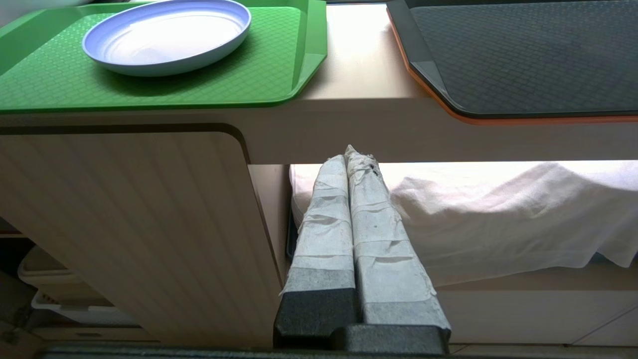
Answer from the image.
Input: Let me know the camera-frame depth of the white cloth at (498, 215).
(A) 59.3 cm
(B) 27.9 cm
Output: A
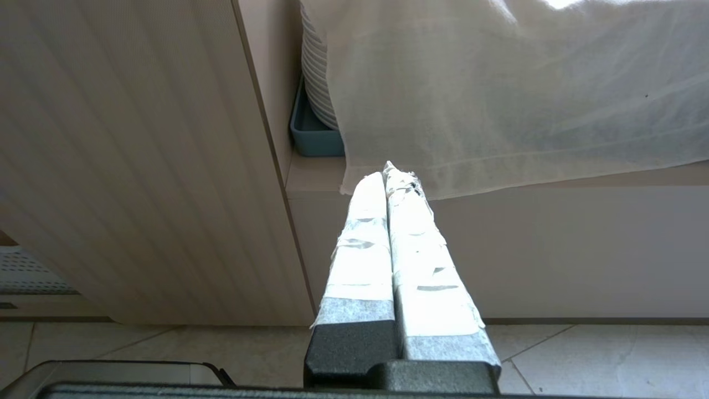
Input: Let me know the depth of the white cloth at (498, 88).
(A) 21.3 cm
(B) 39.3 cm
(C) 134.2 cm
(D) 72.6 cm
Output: B
